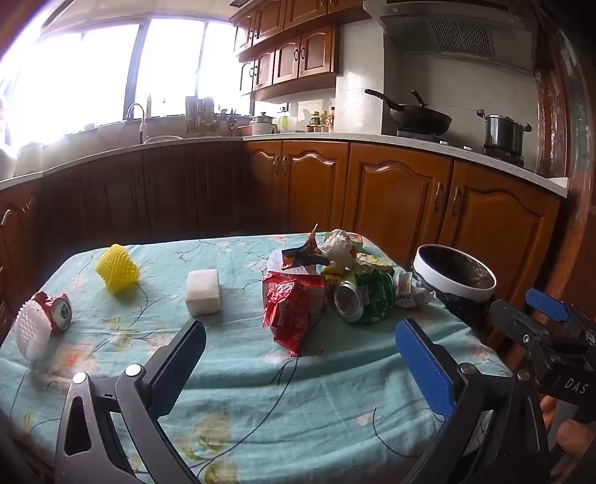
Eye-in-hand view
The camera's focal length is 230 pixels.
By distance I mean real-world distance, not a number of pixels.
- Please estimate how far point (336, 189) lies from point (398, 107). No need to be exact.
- about 0.50 meters
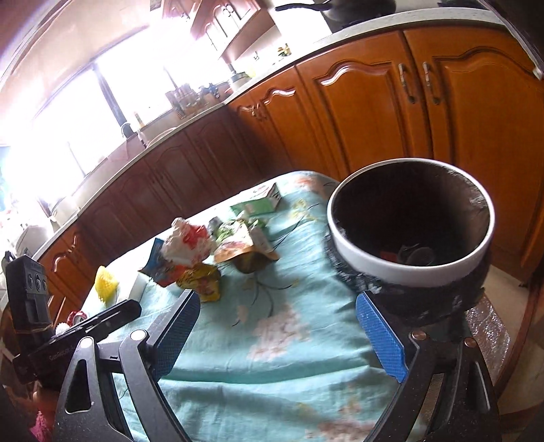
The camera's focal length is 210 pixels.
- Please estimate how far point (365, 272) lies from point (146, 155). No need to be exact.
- about 1.48 meters
